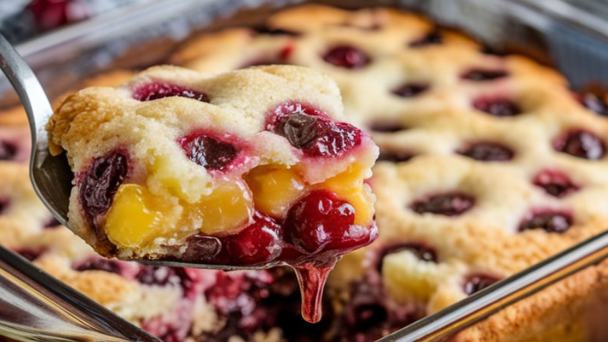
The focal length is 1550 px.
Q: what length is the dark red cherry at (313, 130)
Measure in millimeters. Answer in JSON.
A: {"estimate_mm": 22}
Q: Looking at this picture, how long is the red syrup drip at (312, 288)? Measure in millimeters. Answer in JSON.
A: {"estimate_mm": 14}
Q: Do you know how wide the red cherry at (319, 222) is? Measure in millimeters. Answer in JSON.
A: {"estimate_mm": 17}
